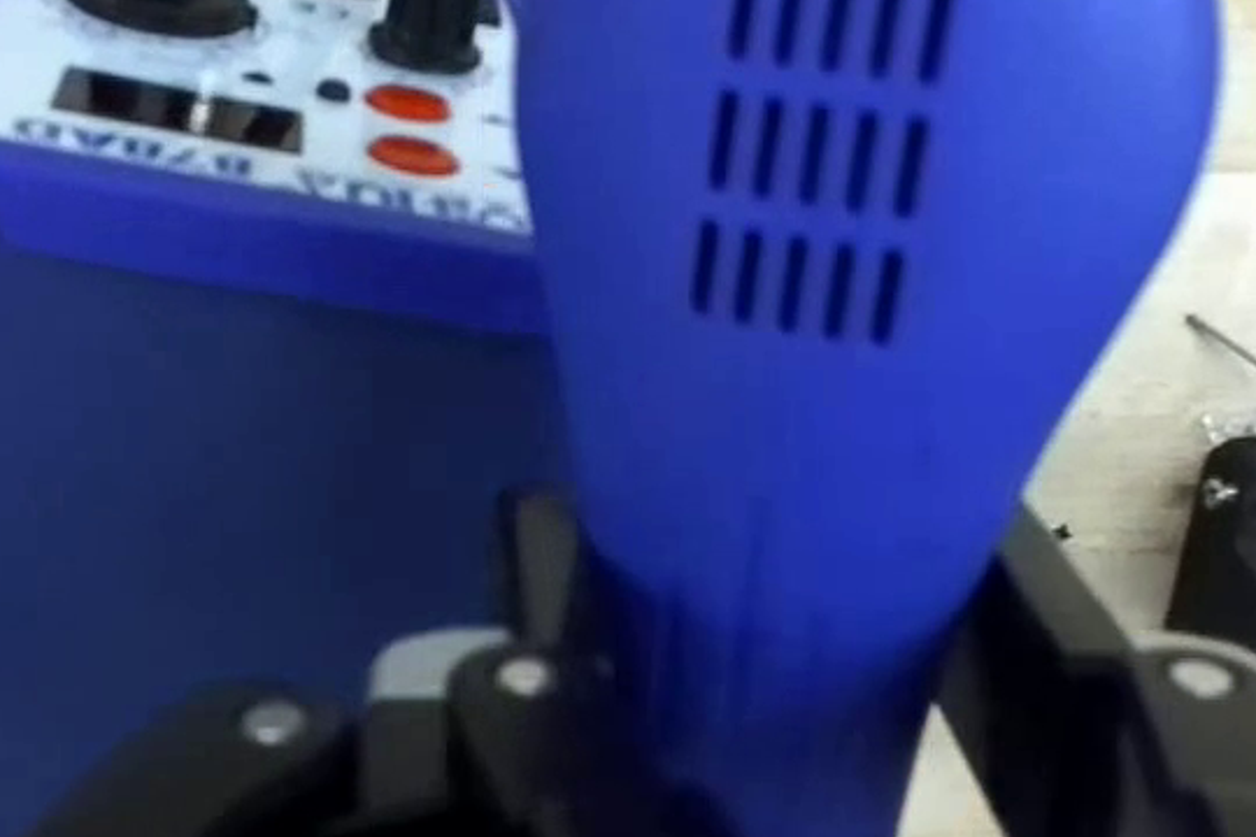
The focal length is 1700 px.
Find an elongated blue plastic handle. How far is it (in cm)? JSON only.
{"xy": [875, 3], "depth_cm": 12.0}
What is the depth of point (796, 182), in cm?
12.7
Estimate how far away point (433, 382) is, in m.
0.196
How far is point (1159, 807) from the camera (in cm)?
11.4
